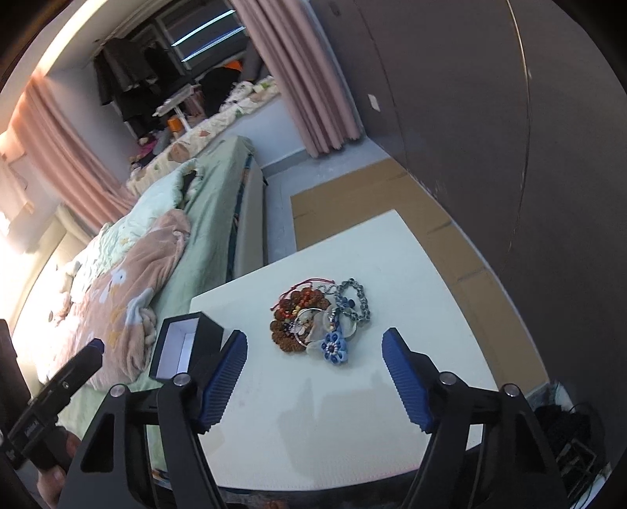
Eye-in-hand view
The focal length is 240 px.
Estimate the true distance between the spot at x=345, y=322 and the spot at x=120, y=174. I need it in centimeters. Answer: Straight line: 245.1 centimeters.
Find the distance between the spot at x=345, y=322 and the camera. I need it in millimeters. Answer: I'd estimate 290 millimeters.
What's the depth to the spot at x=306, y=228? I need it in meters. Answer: Maybe 1.232 meters.
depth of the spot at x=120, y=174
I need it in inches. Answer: 62.4 inches or so.
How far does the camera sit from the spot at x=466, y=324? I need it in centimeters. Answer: Its depth is about 23.6 centimeters.
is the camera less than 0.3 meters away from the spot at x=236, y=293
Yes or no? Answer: No
